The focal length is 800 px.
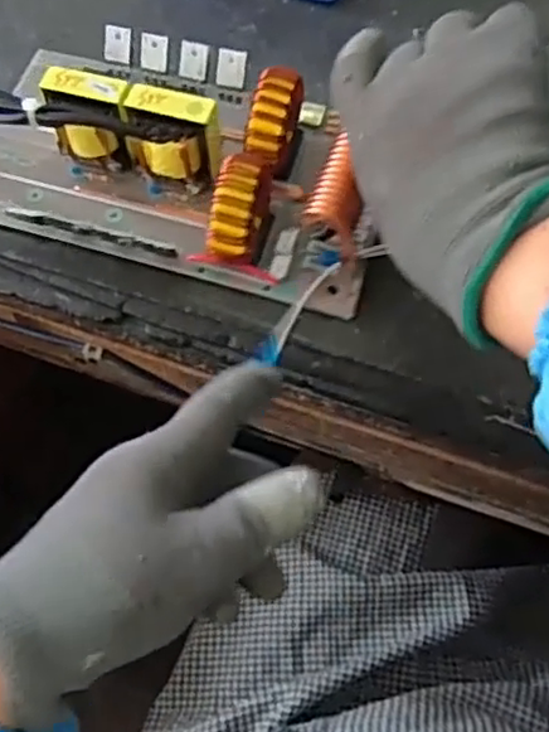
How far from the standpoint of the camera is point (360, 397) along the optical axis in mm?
396

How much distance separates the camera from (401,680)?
48.8 cm

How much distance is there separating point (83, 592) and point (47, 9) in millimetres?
389

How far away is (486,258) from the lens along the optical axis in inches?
11.12

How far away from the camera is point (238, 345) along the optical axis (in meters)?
0.399

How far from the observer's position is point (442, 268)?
0.993 ft

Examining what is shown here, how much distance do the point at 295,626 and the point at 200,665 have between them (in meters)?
0.061

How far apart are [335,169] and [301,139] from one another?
2.98 inches

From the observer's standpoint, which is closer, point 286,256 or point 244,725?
point 286,256

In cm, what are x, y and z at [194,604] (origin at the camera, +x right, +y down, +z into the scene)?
(-2.8, 8.2, 28.2)

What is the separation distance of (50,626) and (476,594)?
0.322 m

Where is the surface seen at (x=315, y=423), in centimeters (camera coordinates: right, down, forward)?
(2.2, 3.2, 44.9)

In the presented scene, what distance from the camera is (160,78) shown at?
0.448 metres

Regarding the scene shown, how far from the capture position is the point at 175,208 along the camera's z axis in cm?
41.7

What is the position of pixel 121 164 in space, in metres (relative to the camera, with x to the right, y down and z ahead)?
(-0.083, -0.109, 0.420)

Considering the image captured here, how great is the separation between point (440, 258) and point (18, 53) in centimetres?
31.6

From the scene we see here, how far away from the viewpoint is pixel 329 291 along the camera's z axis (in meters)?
0.399

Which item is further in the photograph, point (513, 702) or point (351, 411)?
point (513, 702)

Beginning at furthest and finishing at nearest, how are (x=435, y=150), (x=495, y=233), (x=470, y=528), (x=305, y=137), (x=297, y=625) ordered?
(x=470, y=528) → (x=297, y=625) → (x=305, y=137) → (x=435, y=150) → (x=495, y=233)

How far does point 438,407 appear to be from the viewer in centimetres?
39.2

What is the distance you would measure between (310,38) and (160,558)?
343mm

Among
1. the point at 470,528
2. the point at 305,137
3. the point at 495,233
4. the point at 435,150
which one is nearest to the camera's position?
the point at 495,233

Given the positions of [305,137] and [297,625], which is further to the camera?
[297,625]
